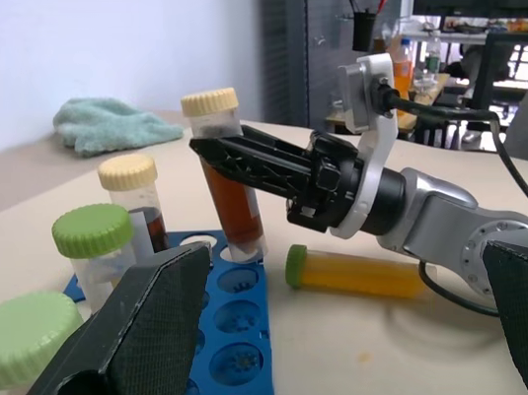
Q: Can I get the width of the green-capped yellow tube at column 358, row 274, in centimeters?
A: 3.0 centimeters
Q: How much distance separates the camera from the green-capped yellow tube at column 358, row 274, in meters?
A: 0.303 meters
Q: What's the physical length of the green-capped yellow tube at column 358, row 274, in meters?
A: 0.109 meters
